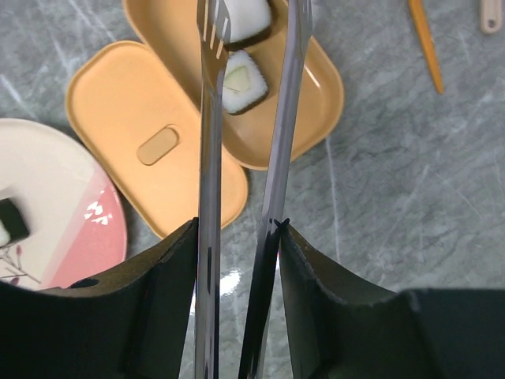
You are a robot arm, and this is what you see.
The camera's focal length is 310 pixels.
Q1. Figure out whether the cream-and-pink plate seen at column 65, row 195 lies left or right of the hand.
A1. left

Q2. lateral delta fingertips to the lid seen at column 130, row 112
(in millimeters) Digits only. Use signs: + is left.
A2. +104

Q3. Distance from the jaw tips to the cream-and-pink plate along the approach axis in millimeters? Digits only.
A3. 98

Q4. How far in front of the tool tip does the lid seen at column 130, row 112 sit along the tool axis, ignoring sideways offset in millimeters? Digits only.
A4. 147

